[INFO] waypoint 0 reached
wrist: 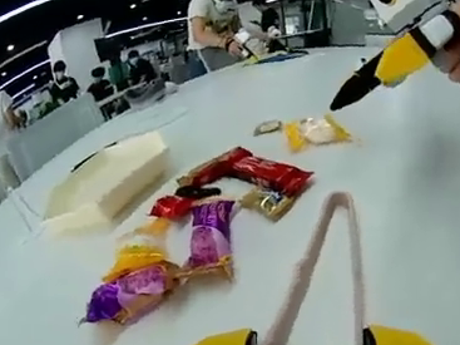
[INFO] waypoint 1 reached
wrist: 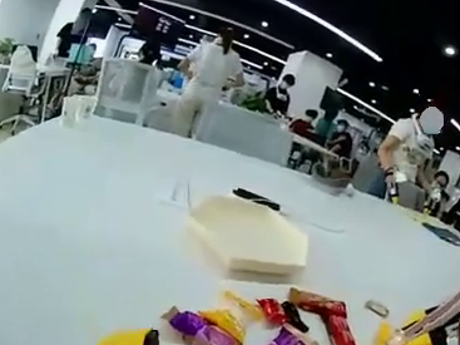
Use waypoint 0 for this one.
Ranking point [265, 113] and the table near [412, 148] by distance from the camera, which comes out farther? point [265, 113]
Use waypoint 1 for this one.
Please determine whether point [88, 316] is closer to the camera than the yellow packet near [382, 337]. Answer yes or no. yes
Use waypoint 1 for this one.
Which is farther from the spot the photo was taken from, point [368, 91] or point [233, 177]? point [368, 91]
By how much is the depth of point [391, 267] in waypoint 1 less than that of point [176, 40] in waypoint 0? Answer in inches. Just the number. 192
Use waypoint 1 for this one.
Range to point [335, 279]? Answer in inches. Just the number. 16
